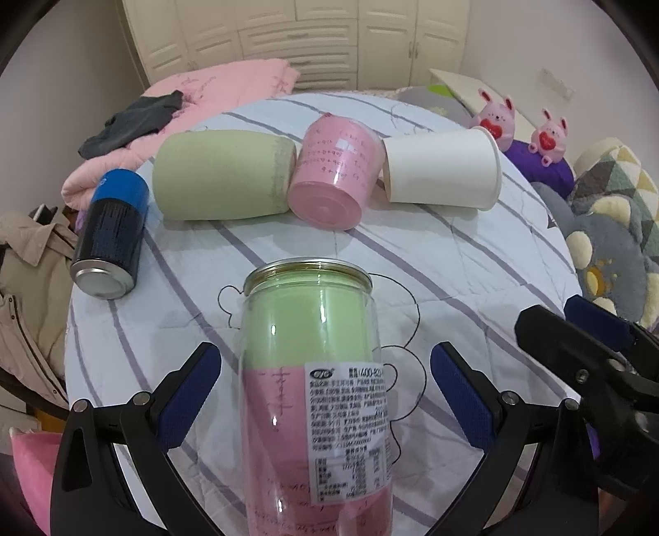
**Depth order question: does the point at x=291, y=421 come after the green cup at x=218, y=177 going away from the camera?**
no

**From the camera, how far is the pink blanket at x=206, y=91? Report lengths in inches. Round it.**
approx. 30 in

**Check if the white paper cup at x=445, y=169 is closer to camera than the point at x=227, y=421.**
no

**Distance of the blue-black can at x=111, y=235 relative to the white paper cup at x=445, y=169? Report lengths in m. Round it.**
approx. 0.26 m

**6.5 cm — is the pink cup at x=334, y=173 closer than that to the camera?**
no

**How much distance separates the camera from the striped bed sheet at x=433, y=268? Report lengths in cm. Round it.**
approx. 17 cm

